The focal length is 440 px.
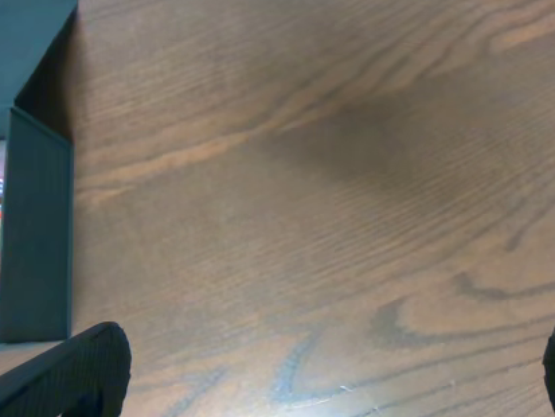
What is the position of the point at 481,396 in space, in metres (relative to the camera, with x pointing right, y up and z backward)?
(0.161, -0.148, -0.328)

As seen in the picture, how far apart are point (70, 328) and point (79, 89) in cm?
23.0

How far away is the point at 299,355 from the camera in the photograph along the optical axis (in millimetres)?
359

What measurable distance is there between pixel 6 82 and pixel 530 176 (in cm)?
45.6

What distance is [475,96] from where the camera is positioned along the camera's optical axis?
1.284 ft

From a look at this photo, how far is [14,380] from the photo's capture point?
0.237ft

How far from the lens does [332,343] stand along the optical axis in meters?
0.36

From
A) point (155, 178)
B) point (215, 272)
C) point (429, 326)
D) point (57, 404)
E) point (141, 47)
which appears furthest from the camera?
point (141, 47)

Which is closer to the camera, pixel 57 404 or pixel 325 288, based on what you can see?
pixel 57 404

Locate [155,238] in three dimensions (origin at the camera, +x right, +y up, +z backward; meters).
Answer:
(-0.107, -0.027, -0.404)

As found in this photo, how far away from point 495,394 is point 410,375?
0.07m

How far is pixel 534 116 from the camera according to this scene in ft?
1.24

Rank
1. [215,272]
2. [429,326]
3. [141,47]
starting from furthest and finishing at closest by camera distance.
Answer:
[141,47] → [215,272] → [429,326]

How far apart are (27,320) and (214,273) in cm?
13.9

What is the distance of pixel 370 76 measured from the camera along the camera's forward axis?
0.41 meters

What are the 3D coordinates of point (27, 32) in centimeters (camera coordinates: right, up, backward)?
(-24.2, 17.2, -45.1)

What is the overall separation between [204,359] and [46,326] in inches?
4.95

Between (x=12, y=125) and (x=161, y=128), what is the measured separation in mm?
118

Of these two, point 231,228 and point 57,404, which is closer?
point 57,404

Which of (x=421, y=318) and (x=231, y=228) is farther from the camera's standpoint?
(x=231, y=228)

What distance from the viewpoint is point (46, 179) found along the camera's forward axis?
39.2 centimetres

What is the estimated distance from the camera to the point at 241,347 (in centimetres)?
36.8

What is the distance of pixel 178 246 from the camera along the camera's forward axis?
1.307 ft
